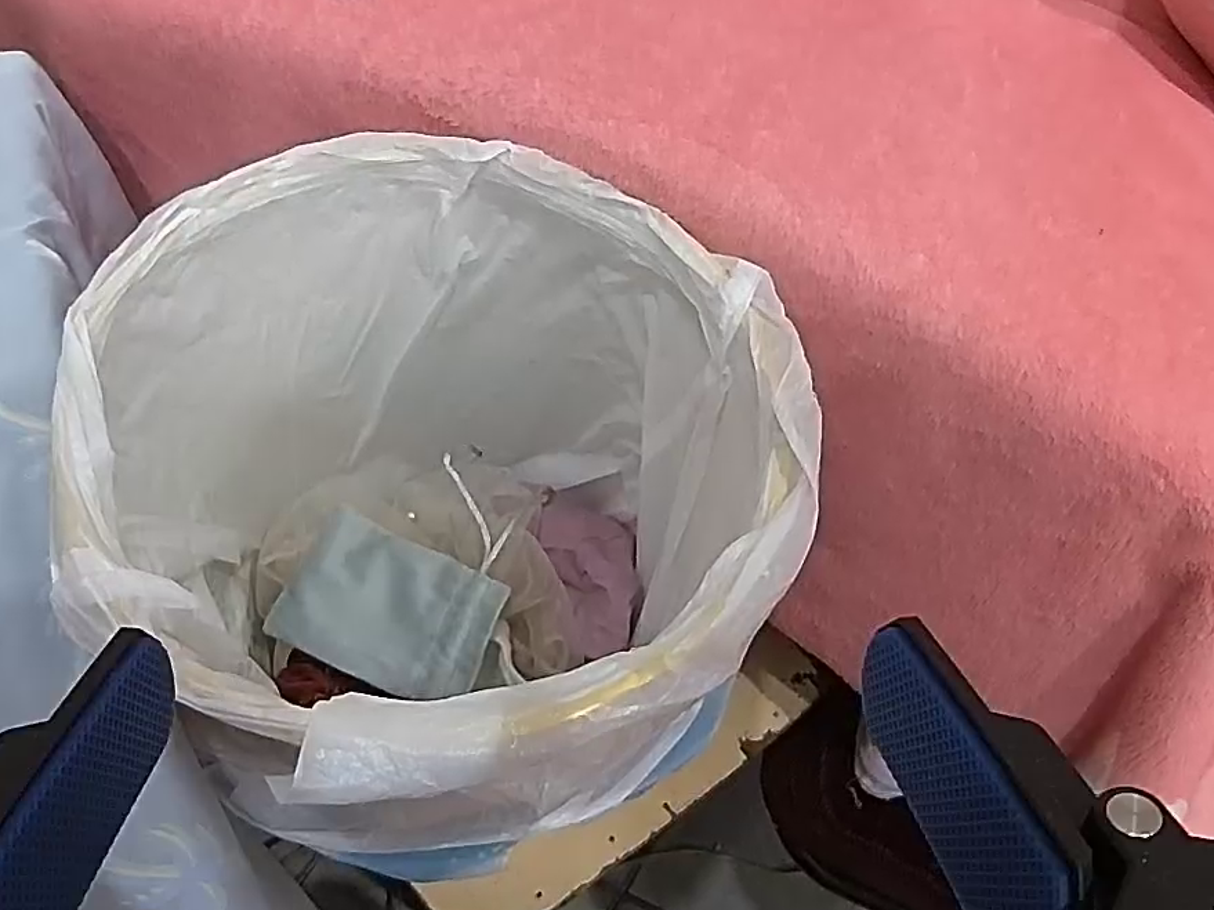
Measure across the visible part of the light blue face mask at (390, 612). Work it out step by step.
Real size ≈ 9.8 cm
Edge pixels: (294, 568), (490, 658)
Size in pixels = √((490 − 294)² + (658 − 568)²) = 216 px
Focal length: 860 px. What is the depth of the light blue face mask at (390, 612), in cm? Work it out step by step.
Distance from the camera = focal length × real size ÷ size in pixels = 860 × 9.8 ÷ 216 = 39.0 cm
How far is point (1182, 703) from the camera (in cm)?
24.4
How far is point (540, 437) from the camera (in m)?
0.437
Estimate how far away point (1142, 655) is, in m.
0.269
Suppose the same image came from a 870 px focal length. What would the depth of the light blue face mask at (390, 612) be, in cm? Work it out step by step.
Distance from the camera = focal length × real size ÷ size in pixels = 870 × 9.8 ÷ 216 = 39.5 cm
